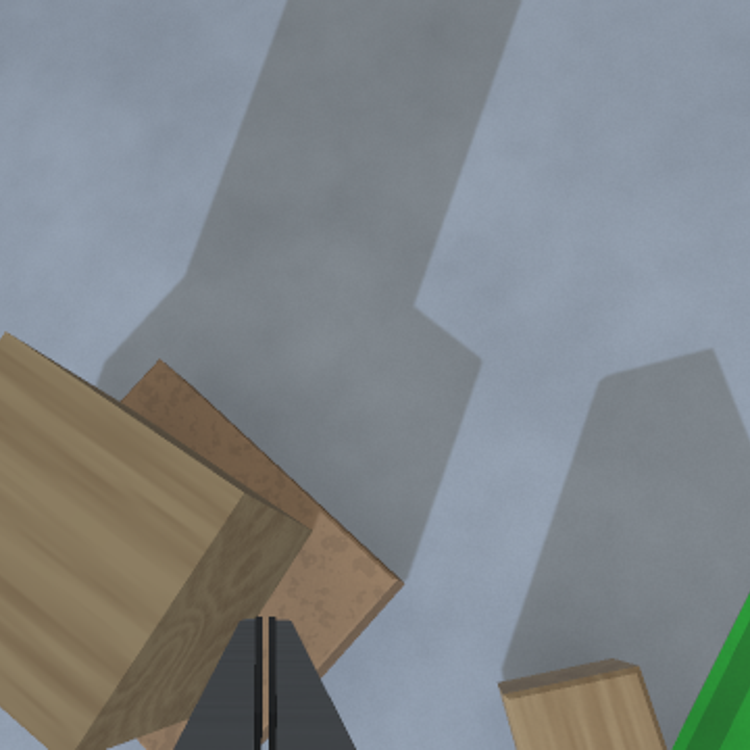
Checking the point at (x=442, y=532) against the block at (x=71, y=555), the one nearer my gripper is the block at (x=71, y=555).
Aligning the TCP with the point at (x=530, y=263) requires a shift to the right.
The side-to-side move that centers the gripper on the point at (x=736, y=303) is 14 cm to the right.
